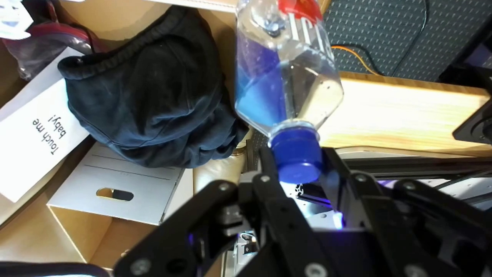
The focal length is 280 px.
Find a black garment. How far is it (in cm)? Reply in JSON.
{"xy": [153, 92], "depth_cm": 56.0}
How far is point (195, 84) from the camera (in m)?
0.54
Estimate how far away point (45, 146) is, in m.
0.64
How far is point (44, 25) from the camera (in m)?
0.56
